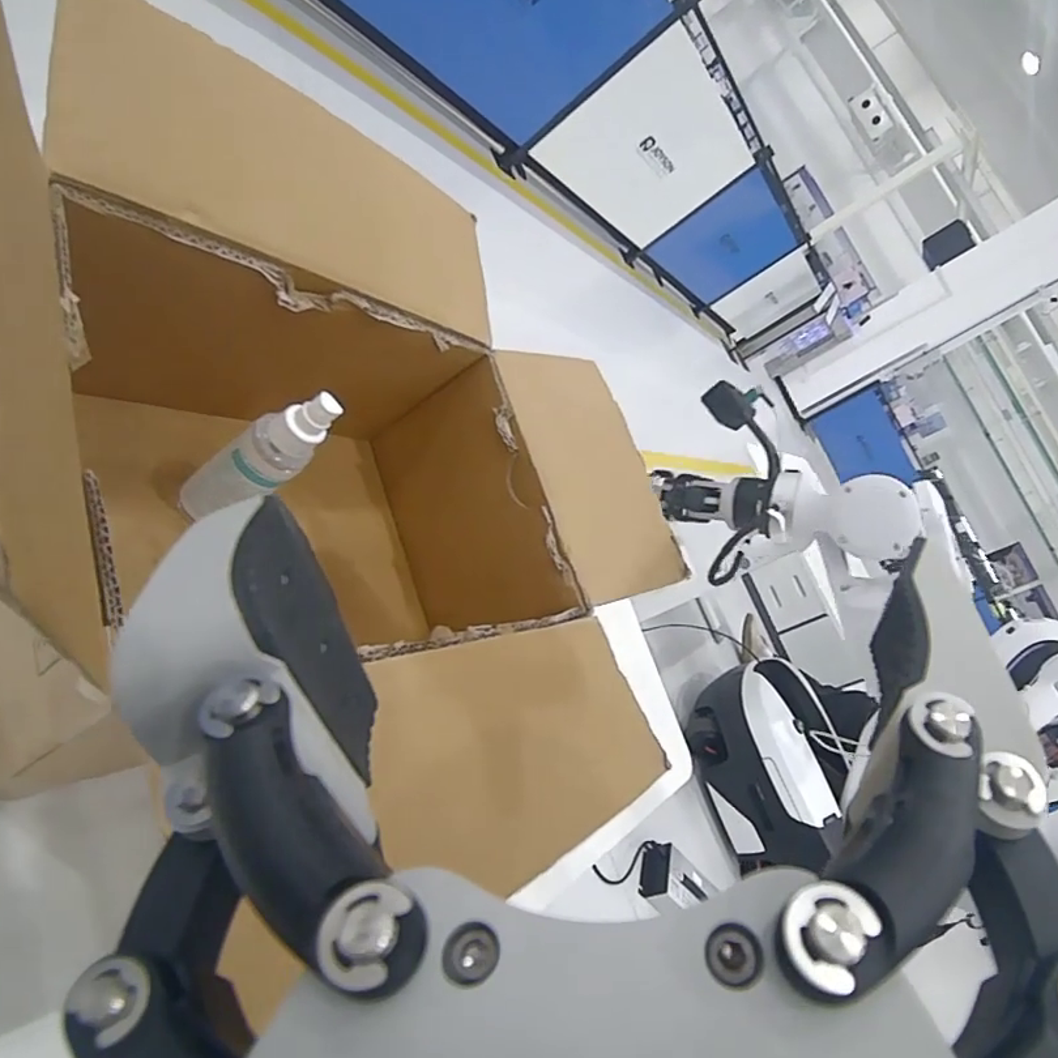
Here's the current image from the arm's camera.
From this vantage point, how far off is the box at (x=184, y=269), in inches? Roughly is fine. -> Maybe 13 in.
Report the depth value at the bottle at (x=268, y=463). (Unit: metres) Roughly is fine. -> About 0.37 m.
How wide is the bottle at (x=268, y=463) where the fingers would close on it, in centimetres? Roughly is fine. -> About 4 cm.
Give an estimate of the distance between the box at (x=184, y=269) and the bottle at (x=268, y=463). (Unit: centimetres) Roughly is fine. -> 11 cm
